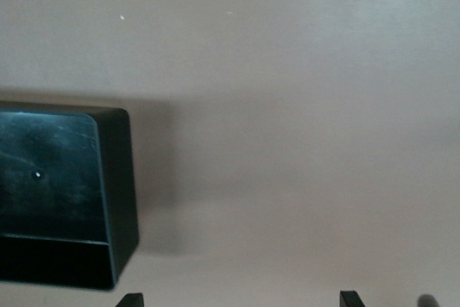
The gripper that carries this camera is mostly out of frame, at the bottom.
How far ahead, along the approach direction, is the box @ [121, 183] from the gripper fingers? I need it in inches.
11.3in

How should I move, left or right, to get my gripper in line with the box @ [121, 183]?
Left

